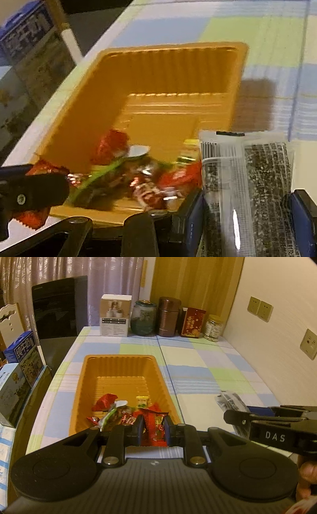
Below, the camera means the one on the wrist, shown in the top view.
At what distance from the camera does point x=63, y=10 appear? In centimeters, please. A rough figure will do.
112
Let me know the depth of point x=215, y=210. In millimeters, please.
133
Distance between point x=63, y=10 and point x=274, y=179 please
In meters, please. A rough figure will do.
1.12
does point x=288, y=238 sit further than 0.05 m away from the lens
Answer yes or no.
yes
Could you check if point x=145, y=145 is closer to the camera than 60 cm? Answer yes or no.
yes
